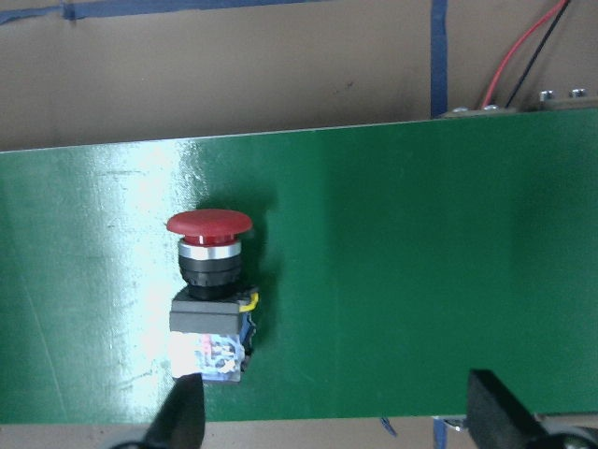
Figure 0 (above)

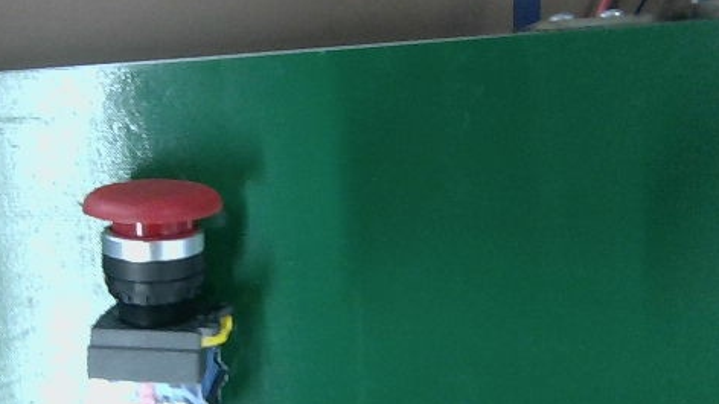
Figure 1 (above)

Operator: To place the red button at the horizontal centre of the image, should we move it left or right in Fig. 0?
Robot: right
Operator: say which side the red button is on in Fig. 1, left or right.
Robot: left
